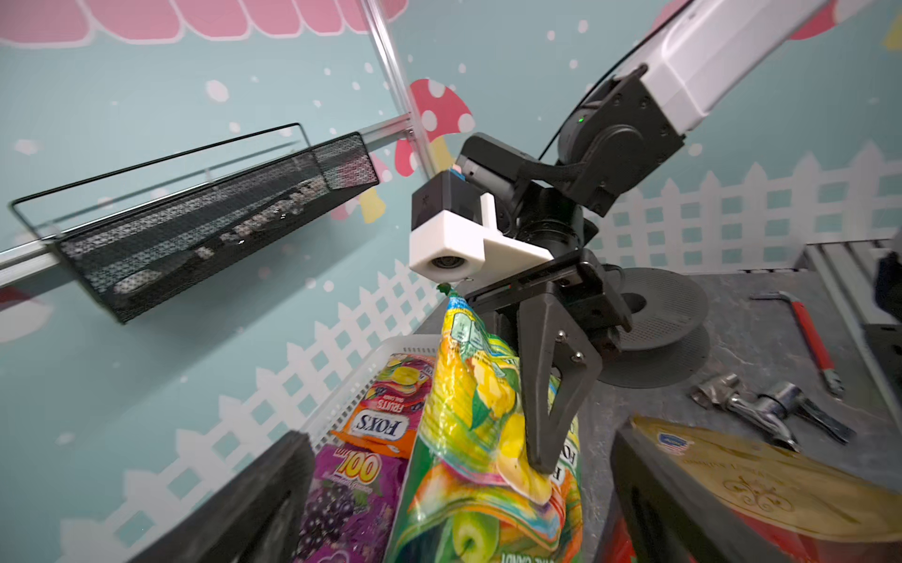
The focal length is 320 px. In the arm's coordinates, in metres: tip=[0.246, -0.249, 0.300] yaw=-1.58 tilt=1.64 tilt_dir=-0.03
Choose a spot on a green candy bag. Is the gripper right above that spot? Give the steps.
Green candy bag: at (480, 511)
Spot straight below the gripper: (511, 556)
Offset right in the picture ≈ -0.005 m
Offset up in the picture ≈ 0.007 m
Picture right, in the arm's axes = (cos(yaw), sin(yaw)) = (cos(-1.58), sin(-1.58)) = (-0.009, -1.000)
Picture up, in the arm's axes = (-sin(yaw), cos(yaw)) = (1.000, -0.009)
Move = offset right × picture right + offset up × picture up = -0.005 × (-0.009, -1.000) + 0.007 × (1.000, -0.009) = (0.007, 0.005) m
Goal = tip + move = (0.246, -0.249) + (0.007, 0.005) = (0.253, -0.244) m
Length of the move = √(0.007² + 0.005²) = 0.009 m
Lined up (within 0.02 m)? 0.009 < 0.02, so yes
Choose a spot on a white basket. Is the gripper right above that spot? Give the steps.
White basket: at (330, 417)
Spot straight below the gripper: (511, 556)
Offset right in the picture ≈ -0.270 m
Offset up in the picture ≈ 0.275 m
Picture right, in the arm's axes = (cos(yaw), sin(yaw)) = (cos(-1.58), sin(-1.58)) = (-0.009, -1.000)
Picture up, in the arm's axes = (-sin(yaw), cos(yaw)) = (1.000, -0.009)
Move = offset right × picture right + offset up × picture up = -0.270 × (-0.009, -1.000) + 0.275 × (1.000, -0.009) = (0.277, 0.268) m
Goal = tip + move = (0.246, -0.249) + (0.277, 0.268) = (0.523, 0.019) m
Length of the move = √(0.277² + 0.268²) = 0.385 m
Lined up (within 0.02 m)? 0.385 ≥ 0.02, so no
